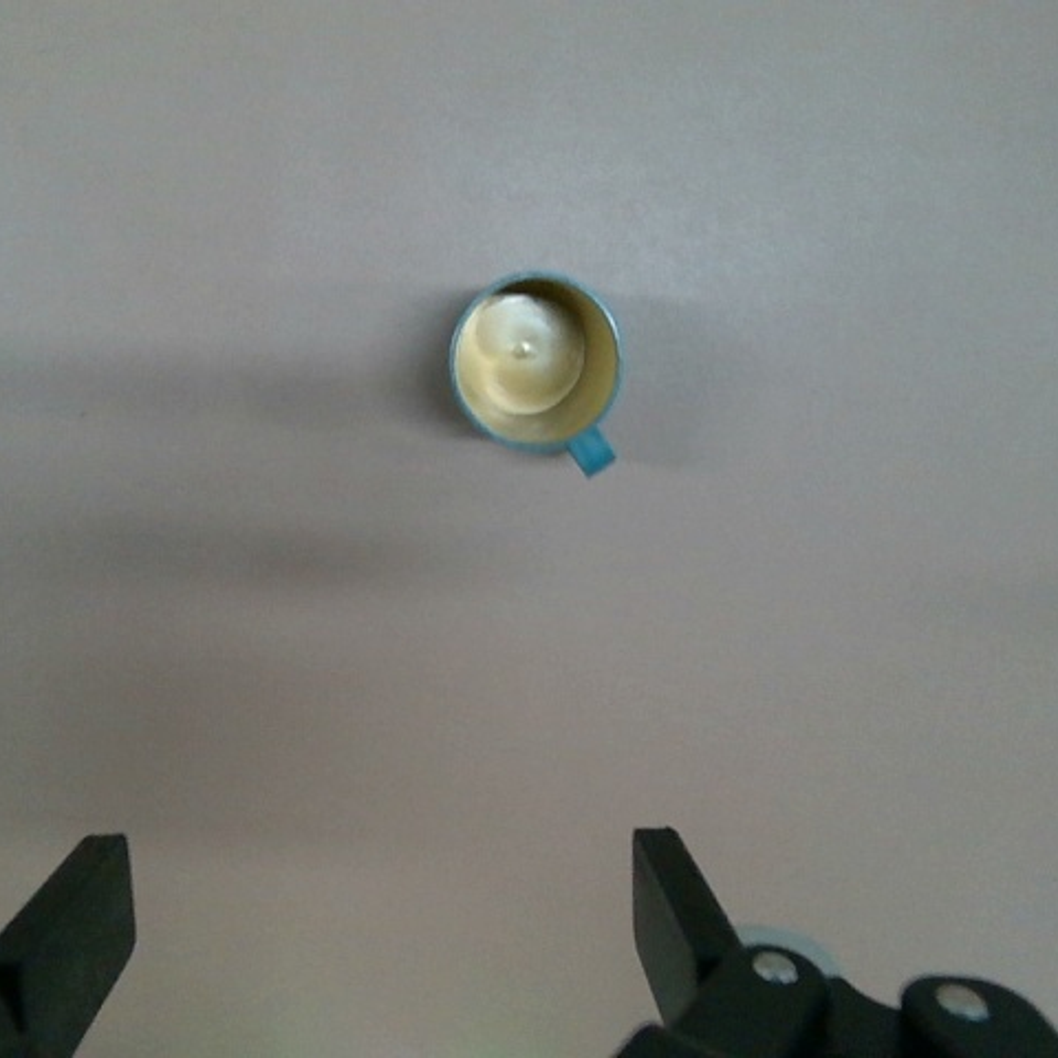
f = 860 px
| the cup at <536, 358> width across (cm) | 9.4 |
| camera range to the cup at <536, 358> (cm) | 48.7 |
